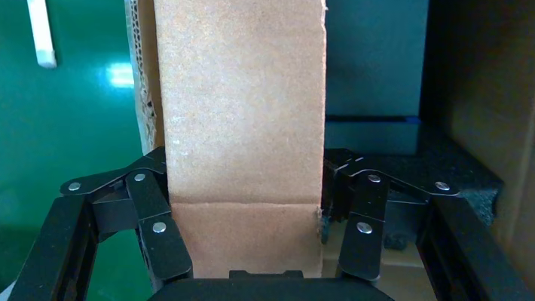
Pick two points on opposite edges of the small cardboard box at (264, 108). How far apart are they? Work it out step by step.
Real size ≈ 5.6 cm
Edge pixels: (163, 108), (324, 108)
Apparent size = 324 - 163 = 161 px
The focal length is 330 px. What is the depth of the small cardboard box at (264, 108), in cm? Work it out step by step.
Distance = focal length × real size / apparent size = 330 × 5.6 / 161 = 11.5 cm
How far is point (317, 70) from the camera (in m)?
0.110
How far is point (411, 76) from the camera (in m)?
0.405
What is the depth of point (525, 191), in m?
0.298
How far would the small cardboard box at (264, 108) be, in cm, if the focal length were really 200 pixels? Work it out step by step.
Distance = focal length × real size / apparent size = 200 × 5.6 / 161 = 7.0 cm
